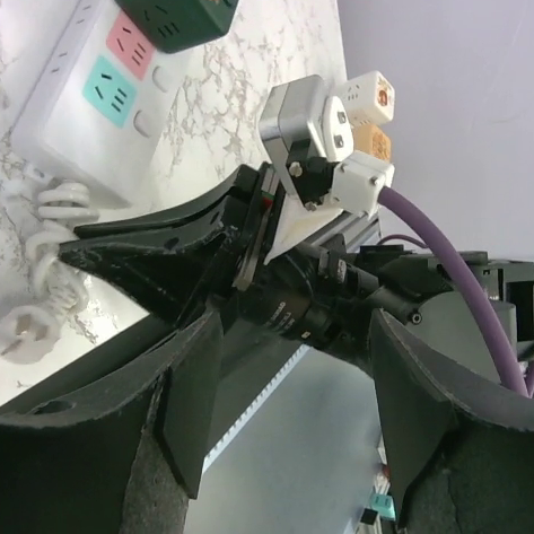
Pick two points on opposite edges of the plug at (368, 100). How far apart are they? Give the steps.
Real span ~ 7.3 cm
Opposite edges: (357, 78), (380, 124)
Apparent span = sqrt((380 - 357)**2 + (124 - 78)**2) = 51 px
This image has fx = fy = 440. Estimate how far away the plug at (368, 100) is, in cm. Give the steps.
Distance from the camera = focal length * real span / apparent span = 440 * 7.3 / 51 = 63.0 cm
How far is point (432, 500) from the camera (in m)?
0.080
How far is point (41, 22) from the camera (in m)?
0.275
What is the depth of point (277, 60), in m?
0.536
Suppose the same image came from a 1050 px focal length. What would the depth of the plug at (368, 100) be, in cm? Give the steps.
Distance from the camera = focal length * real span / apparent span = 1050 * 7.3 / 51 = 150.3 cm
